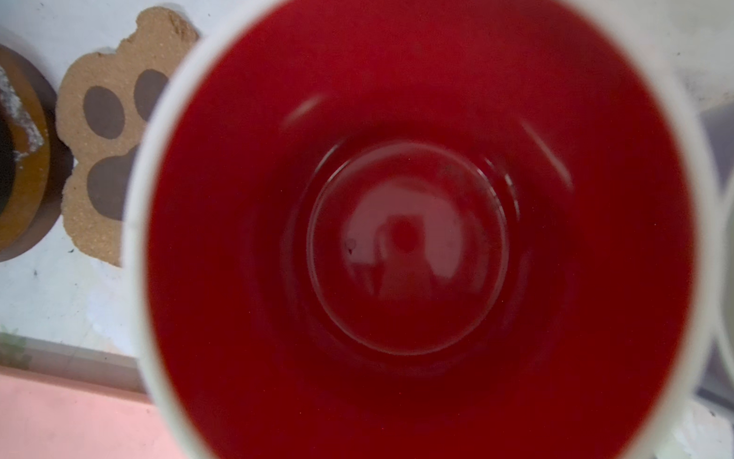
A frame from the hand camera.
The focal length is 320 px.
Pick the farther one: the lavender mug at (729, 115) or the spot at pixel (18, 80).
the spot at pixel (18, 80)

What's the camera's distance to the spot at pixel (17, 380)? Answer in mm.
180 millimeters

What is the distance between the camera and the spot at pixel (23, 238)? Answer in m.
0.173 meters

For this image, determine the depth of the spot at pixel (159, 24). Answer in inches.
6.6 inches

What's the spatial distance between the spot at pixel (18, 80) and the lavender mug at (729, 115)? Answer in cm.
27.2 centimeters

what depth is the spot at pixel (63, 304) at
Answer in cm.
17.9 centimeters

